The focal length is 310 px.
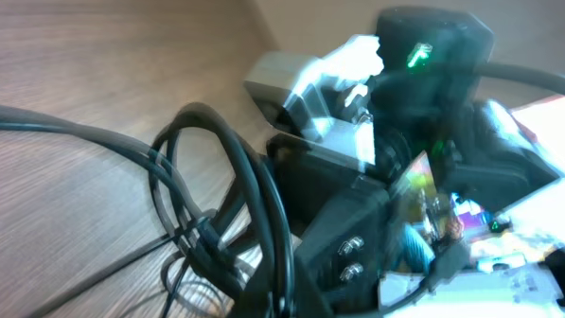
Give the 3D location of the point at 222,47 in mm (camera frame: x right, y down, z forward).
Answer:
(-116, -216, 598)

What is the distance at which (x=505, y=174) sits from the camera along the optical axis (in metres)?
0.21

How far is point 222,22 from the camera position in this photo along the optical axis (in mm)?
631

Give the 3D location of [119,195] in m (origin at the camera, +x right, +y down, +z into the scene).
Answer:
(-0.174, 0.039, 0.328)

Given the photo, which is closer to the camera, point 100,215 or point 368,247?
point 368,247

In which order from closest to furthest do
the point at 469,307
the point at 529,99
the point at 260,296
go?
the point at 260,296 < the point at 469,307 < the point at 529,99

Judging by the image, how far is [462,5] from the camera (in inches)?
26.56

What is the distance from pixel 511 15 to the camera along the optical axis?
2.147 ft

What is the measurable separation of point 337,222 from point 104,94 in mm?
326

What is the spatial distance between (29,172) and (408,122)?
0.31m

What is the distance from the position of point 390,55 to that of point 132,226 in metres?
0.30

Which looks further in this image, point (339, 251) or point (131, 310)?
point (131, 310)

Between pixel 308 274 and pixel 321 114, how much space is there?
3.84 inches

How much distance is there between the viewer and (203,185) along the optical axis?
0.44m

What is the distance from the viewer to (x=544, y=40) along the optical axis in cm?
65.7

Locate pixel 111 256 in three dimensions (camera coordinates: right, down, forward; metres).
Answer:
(-0.168, 0.096, 0.300)

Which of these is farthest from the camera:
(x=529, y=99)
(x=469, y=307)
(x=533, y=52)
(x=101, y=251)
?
(x=529, y=99)

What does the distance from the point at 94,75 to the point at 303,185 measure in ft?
0.99

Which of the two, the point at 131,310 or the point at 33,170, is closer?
the point at 33,170

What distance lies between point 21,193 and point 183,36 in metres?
0.34

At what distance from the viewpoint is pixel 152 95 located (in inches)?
16.23

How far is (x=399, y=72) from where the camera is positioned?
7.55 inches

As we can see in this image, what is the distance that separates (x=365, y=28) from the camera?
761 millimetres
